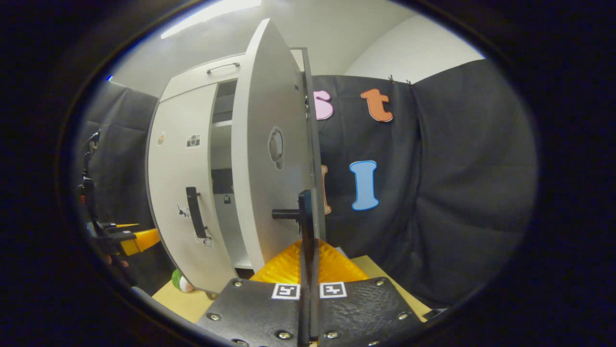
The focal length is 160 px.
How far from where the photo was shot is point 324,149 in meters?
0.83

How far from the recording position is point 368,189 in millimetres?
842

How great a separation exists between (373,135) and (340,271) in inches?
35.86

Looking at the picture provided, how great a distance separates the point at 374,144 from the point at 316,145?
0.63m

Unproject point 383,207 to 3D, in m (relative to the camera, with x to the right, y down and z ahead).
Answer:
(0.459, 0.211, 0.848)

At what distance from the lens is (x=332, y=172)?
0.83 metres

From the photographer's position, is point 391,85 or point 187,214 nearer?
point 187,214

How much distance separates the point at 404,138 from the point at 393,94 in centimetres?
38.8

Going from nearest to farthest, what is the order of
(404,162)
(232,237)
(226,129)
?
(226,129) → (232,237) → (404,162)

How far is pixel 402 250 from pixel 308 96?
1262 millimetres

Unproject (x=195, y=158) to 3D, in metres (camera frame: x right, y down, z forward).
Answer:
(-0.289, -0.054, 0.316)

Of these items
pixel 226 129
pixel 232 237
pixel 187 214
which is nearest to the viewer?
pixel 187 214

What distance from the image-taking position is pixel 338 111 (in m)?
0.84

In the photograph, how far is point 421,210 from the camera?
2.702ft

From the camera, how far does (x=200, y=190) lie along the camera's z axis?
1.047 ft

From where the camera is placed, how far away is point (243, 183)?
117 millimetres

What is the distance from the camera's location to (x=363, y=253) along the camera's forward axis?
2.847 ft

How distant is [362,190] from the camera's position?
0.84 meters

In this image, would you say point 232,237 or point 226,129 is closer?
point 226,129

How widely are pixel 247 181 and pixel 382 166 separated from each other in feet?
2.89

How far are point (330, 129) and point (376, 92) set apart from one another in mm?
479

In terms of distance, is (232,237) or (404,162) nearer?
(232,237)

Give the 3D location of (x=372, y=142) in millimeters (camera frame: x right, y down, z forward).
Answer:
(379, -235, 837)
